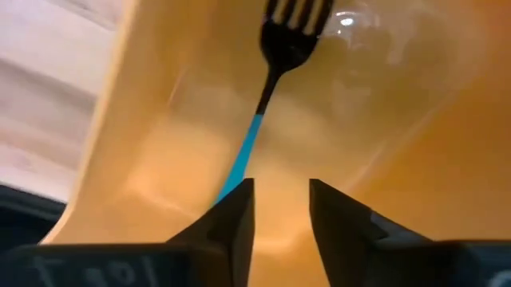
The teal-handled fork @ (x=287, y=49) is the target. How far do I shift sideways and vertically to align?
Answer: 2 millimeters to the right, then 55 millimeters up
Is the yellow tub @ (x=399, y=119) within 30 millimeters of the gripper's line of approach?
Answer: Nope
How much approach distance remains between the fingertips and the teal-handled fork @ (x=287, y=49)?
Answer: Around 28 millimeters
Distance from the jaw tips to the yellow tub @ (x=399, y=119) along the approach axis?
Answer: Around 33 millimeters
